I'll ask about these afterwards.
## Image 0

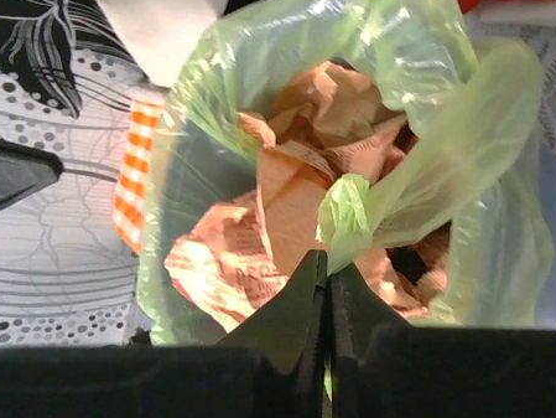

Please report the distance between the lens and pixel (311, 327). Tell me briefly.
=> About 87 mm.
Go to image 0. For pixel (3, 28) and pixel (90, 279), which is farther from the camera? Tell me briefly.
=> The more distant is pixel (90, 279).
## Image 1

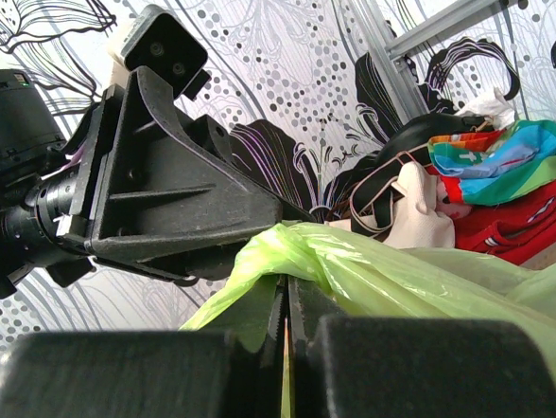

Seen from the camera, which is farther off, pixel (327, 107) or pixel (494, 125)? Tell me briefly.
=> pixel (327, 107)
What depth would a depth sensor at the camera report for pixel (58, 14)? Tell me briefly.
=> About 592 mm from the camera.
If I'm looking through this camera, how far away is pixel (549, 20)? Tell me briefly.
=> It's roughly 509 mm from the lens.
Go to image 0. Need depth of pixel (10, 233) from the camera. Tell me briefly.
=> Maybe 787 mm.
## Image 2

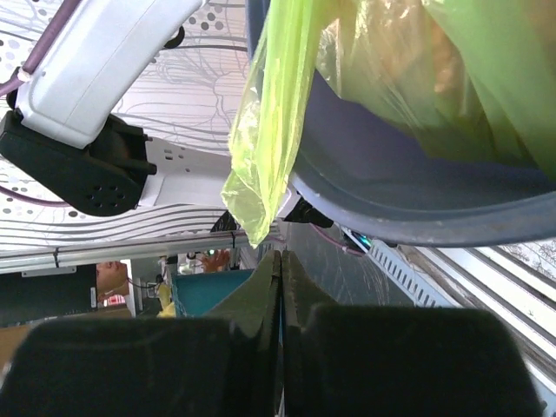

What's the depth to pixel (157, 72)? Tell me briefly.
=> Roughly 650 mm.
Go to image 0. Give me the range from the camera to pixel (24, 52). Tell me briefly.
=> It's roughly 727 mm from the lens.
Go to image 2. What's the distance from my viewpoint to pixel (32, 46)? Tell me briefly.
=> The camera is 554 mm from pixel (32, 46).
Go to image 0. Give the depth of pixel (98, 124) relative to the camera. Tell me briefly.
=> Depth: 825 mm.
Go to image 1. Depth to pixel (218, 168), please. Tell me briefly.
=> Estimated at 153 mm.
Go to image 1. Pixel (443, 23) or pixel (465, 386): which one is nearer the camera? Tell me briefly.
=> I'd say pixel (465, 386).
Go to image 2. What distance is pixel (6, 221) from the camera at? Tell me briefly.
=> Around 662 mm.
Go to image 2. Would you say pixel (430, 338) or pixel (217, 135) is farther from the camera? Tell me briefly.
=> I'd go with pixel (217, 135).
